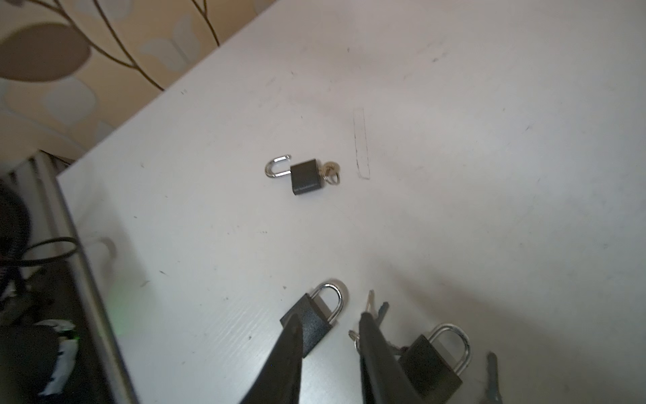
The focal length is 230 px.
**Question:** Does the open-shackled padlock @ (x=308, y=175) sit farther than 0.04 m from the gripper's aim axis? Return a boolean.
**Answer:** false

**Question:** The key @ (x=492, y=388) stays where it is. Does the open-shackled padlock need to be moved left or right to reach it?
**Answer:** right

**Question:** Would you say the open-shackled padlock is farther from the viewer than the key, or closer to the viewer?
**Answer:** farther

